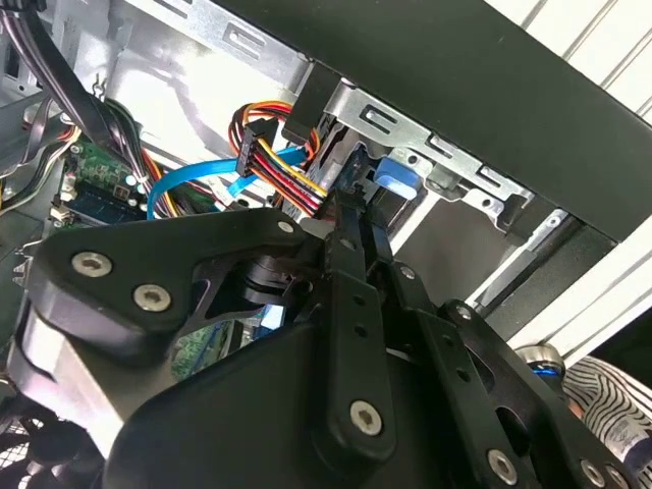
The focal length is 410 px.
Q1. So how far away from us is the spot at pixel (48, 362) in this picture, in centimetres?
A1. 7.0

Q2. depth of the spot at pixel (143, 286)
Give it in centimetres.
A2. 7.2

Q3. The spot at pixel (553, 83) is how far from the camera, in centimetres?
A3. 11.9

